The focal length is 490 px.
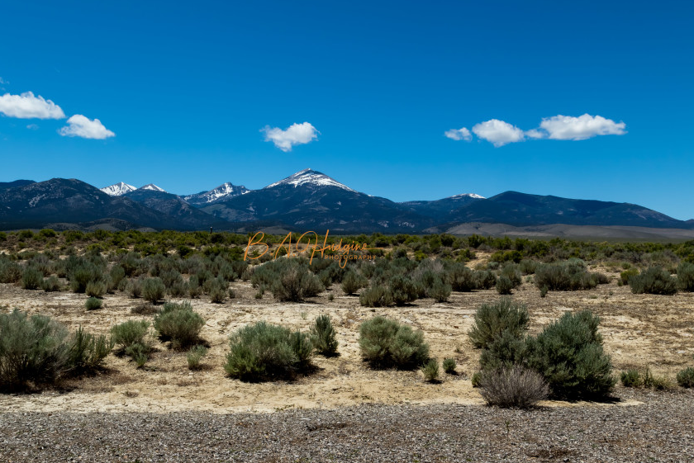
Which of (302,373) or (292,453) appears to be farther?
(302,373)

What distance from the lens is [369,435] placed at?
5912 millimetres

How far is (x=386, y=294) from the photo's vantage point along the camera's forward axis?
1811cm

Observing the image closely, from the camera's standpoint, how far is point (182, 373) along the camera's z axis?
9.87 m

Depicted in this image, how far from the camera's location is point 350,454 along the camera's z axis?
5231 millimetres

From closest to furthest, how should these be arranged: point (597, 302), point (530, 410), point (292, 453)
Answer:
1. point (292, 453)
2. point (530, 410)
3. point (597, 302)

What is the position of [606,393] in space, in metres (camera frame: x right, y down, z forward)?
(4.42, 2.79, 8.61)

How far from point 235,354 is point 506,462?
20.4ft

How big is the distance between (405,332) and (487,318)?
2.46 metres

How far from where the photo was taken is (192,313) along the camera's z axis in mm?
12422

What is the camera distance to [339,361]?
37.2ft

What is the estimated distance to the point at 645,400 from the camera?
836 cm

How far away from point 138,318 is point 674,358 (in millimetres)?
13793

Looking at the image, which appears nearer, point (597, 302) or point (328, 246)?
point (597, 302)

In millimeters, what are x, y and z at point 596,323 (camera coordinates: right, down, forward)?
(6088, 2277, 12387)

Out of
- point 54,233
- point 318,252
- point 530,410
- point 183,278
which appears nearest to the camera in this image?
point 530,410

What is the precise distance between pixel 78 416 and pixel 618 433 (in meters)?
7.14

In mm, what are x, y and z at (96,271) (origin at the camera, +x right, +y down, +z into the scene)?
(-10252, 1673, 19252)

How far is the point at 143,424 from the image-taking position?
624 cm

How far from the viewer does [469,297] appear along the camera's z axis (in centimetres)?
2052

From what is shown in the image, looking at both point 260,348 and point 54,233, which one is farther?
point 54,233

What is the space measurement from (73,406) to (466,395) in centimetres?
660

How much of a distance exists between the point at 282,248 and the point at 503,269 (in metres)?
16.6
